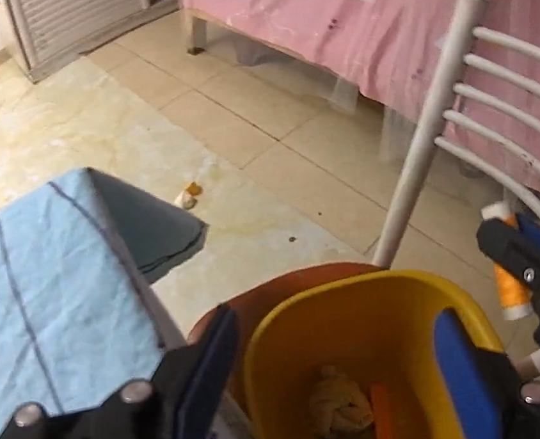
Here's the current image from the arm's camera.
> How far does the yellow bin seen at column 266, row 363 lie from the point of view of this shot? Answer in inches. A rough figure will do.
Close to 13 inches.
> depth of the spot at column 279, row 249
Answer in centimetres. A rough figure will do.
Depth: 113 centimetres.
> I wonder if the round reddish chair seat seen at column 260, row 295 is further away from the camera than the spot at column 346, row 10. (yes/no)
No.
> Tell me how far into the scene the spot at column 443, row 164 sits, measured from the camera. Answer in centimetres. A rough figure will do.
About 125 centimetres from the camera.
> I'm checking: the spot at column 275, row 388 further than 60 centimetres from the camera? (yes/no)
No.
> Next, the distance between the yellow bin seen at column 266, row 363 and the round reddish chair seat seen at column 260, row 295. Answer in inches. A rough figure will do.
I get 9 inches.
